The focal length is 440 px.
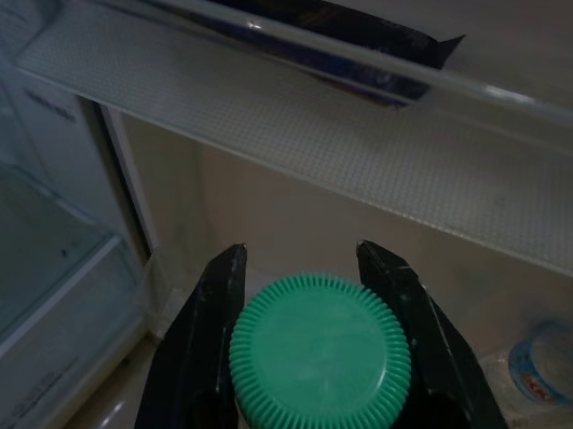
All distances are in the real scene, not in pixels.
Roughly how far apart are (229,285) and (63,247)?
59.3 centimetres

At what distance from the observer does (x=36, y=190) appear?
618 mm

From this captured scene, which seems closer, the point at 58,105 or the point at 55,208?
the point at 58,105

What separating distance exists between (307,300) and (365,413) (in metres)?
0.020

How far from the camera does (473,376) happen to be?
0.069 metres

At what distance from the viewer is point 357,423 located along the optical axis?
0.063m

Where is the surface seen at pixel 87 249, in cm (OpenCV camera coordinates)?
(-26.8, 4.7, 58.5)

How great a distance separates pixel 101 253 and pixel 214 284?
1.773ft

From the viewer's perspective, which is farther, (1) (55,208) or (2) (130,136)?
(1) (55,208)

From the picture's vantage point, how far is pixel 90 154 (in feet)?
1.356

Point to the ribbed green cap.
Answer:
(319, 367)

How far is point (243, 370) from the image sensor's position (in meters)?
0.068

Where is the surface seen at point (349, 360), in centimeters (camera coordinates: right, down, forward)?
(1.0, 2.3, 6.9)

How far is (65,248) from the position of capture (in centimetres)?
60.0

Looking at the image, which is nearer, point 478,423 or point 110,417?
point 478,423

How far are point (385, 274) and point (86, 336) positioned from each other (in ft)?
2.260

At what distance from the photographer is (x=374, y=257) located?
0.095m

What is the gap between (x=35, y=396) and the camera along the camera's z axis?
619 millimetres
